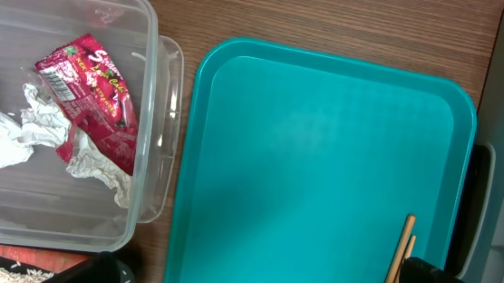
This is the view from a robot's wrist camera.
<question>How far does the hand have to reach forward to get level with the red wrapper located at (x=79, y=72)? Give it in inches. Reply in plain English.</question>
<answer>The fingertips would come level with the red wrapper located at (x=79, y=72) after a forward move of 8.2 inches.</answer>
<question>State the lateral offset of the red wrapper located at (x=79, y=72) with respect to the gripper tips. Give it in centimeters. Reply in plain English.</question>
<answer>Laterally, the red wrapper located at (x=79, y=72) lies away from the gripper tips by 16.7 centimeters left.</answer>
